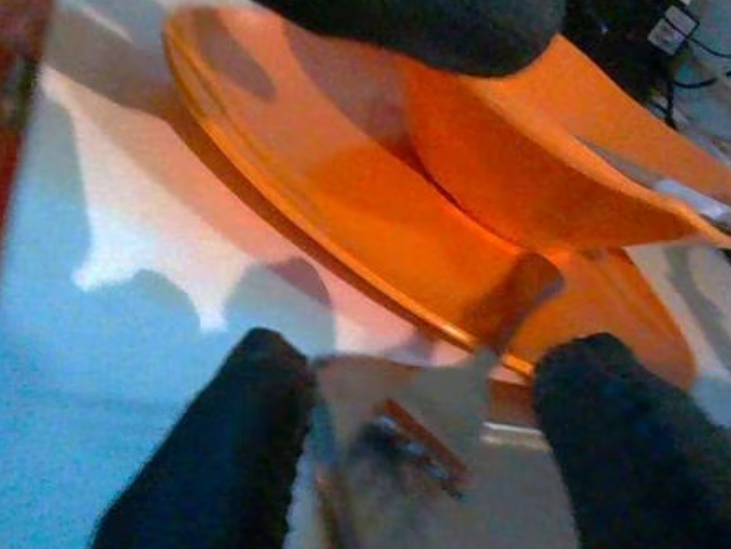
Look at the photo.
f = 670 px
Q1. Please report the distance between the lens and the point at [600, 306].
A1. 27.7 cm.

Q2. Of the point at [541, 326] and the point at [114, 355], which one is farther from the camera?
A2. The point at [541, 326].

Q3. distance from camera to the point at [43, 470]?
A3. 11.9 cm.

